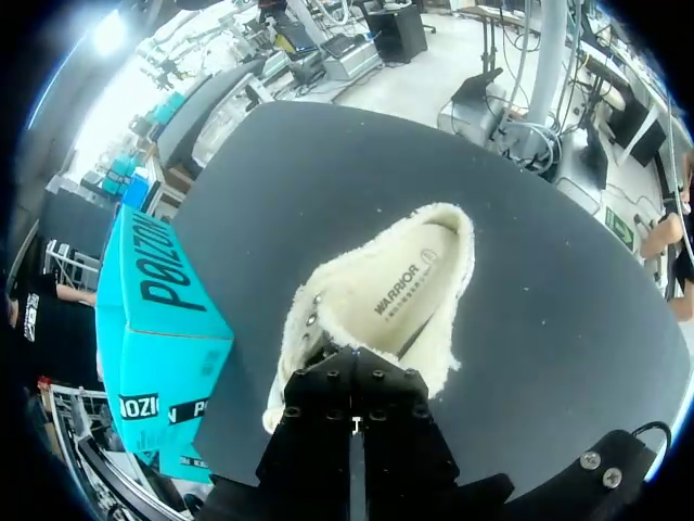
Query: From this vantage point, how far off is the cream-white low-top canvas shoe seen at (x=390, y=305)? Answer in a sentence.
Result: In this image, the depth of the cream-white low-top canvas shoe seen at (x=390, y=305) is roughly 169 millimeters.
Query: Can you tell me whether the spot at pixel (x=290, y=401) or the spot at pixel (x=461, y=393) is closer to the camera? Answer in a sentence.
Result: Out of the spot at pixel (x=290, y=401) and the spot at pixel (x=461, y=393), closest to the camera is the spot at pixel (x=290, y=401).
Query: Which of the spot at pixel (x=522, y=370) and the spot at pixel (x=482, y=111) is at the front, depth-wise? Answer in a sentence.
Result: Weighing the spot at pixel (x=522, y=370) against the spot at pixel (x=482, y=111) for camera distance, the nearer is the spot at pixel (x=522, y=370).
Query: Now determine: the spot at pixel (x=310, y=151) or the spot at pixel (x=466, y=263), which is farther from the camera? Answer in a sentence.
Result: Between the spot at pixel (x=310, y=151) and the spot at pixel (x=466, y=263), the object deeper in the scene is the spot at pixel (x=310, y=151).
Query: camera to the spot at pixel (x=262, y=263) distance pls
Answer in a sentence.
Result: In camera coordinates, the spot at pixel (x=262, y=263) has a depth of 281 millimeters.
